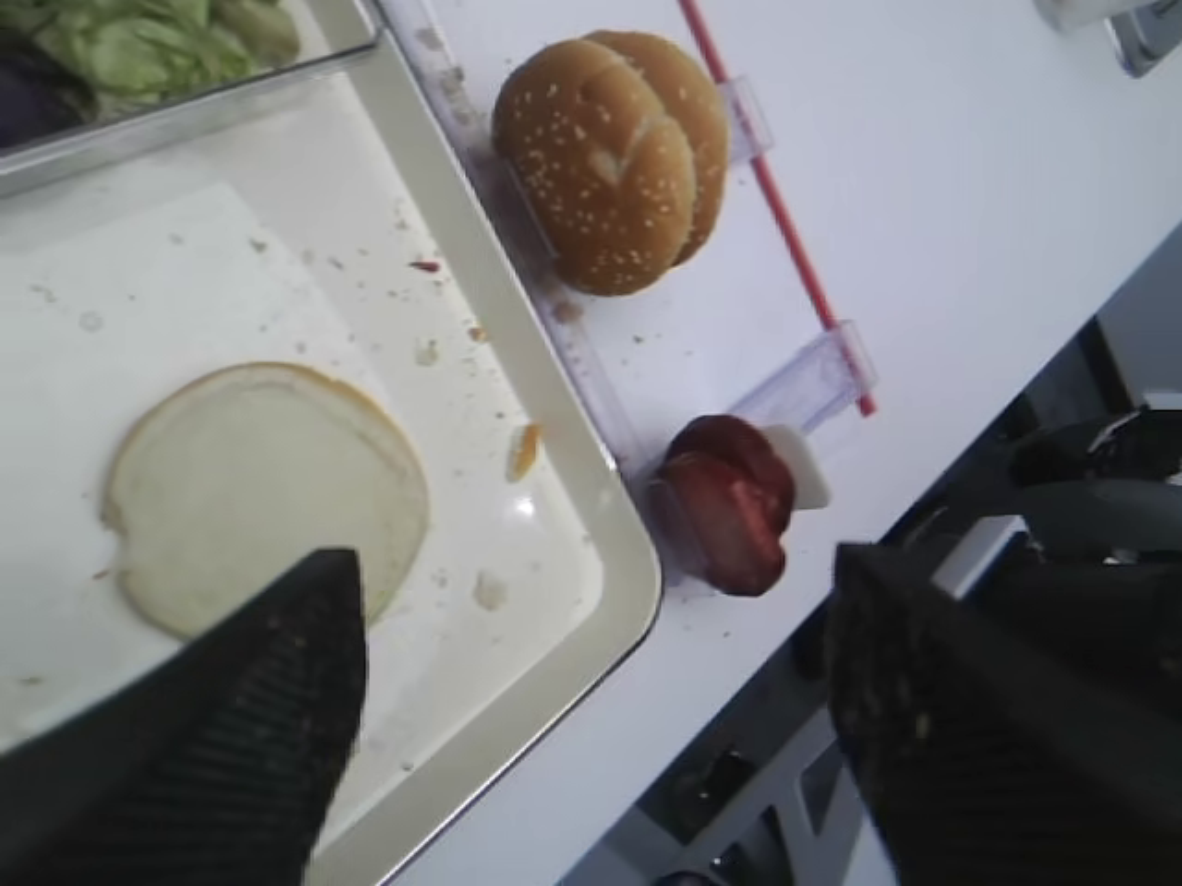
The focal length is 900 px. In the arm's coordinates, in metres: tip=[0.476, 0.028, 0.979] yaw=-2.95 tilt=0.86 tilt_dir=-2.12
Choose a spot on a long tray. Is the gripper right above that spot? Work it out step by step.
Long tray: pixel (621, 547)
Where the gripper would land: (200, 611)
Error right in the image ≈ 0.149 m
Error up in the image ≈ 0.021 m
Image right, in the arm's axes = (cos(yaw), sin(yaw)) = (cos(-2.95), sin(-2.95)) = (-0.982, -0.190)
Image up, in the arm's axes = (-sin(yaw), cos(yaw)) = (0.190, -0.982)
Move = error right * image right + error up * image up = 0.149 * (-0.982, -0.190) + 0.021 * (0.190, -0.982) = (-0.142, -0.049) m
Target = tip + move = (0.476, 0.028) + (-0.142, -0.049) = (0.334, -0.021) m
Length of the move = sqrt((-0.142)^2 + (-0.049)^2) = 0.150 m
Lined up (within 0.02 m)? 0.150 >= 0.02, so no
